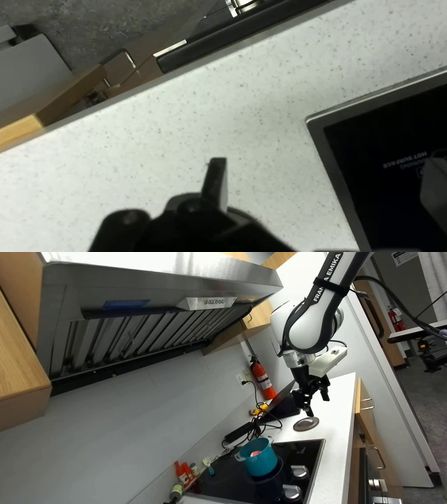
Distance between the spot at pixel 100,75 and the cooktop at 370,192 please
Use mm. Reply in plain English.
Best guess: 350 millimeters.
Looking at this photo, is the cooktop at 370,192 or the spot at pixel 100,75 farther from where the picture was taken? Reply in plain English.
The spot at pixel 100,75.
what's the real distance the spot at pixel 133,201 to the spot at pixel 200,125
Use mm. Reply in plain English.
I get 106 millimeters.
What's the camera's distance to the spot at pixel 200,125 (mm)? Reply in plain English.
The camera is 294 millimeters from the spot at pixel 200,125.
